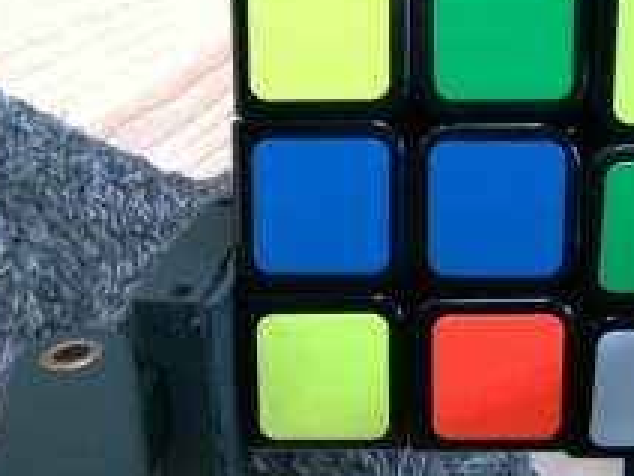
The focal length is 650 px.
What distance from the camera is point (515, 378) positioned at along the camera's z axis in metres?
0.077

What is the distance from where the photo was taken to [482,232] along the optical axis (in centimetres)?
7.4

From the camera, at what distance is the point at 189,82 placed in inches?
11.02

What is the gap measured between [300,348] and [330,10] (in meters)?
0.039

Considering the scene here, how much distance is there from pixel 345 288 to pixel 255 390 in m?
0.017

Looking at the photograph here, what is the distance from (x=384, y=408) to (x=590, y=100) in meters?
0.044

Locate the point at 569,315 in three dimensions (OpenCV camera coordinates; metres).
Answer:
(0.030, 0.009, 0.074)

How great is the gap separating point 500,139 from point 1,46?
22.8cm

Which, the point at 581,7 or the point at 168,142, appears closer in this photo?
the point at 581,7

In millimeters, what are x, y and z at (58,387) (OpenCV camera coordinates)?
(-25, 15, 68)

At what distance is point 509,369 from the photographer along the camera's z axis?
0.077 m

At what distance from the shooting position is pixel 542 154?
0.070 meters

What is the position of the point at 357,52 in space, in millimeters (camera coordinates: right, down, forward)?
(5, -20, 70)

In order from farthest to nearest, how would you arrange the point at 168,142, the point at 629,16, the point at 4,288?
1. the point at 168,142
2. the point at 4,288
3. the point at 629,16

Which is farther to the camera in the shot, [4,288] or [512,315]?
[4,288]

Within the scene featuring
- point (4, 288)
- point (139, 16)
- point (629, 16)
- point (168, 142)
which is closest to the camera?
point (629, 16)

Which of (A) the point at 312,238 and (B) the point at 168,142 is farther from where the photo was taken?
(B) the point at 168,142

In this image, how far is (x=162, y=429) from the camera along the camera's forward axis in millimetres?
75

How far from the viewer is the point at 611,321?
0.242ft

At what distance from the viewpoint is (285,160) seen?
7.4 centimetres

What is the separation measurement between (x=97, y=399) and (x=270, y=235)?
0.99 inches

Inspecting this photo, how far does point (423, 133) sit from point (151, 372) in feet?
0.132

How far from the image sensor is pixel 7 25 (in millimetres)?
253
